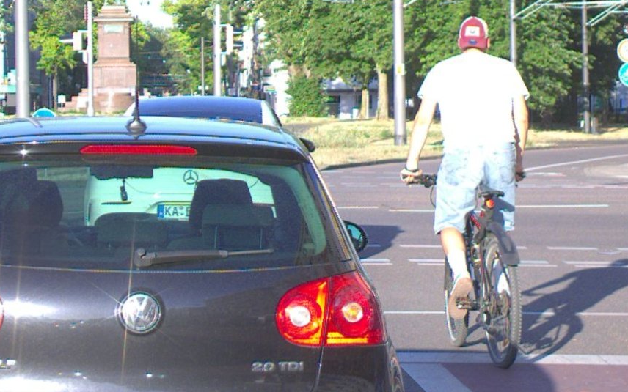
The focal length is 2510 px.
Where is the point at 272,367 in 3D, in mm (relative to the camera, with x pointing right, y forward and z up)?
(-121, 7377, -498)

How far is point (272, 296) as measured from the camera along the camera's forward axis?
291 inches

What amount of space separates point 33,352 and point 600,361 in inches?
313

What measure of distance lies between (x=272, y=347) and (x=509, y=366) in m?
7.16

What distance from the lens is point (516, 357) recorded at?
1430 centimetres

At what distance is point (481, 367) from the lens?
14.5 meters

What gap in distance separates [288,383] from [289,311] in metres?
0.21

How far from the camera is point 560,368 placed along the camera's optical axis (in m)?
14.4

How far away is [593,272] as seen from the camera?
21.5 metres

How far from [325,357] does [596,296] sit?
11.9 metres

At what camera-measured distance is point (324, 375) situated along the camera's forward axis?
744 centimetres

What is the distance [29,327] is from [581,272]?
551 inches

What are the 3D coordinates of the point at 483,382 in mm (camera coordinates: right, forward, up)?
(915, 13703, -1003)

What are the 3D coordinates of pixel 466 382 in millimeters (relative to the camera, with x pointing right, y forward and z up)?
(825, 13730, -1004)

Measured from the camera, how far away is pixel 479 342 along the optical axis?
50.1ft

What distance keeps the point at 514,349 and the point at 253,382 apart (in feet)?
23.2

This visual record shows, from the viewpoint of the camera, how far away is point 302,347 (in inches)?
282

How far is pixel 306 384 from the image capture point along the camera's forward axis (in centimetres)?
736
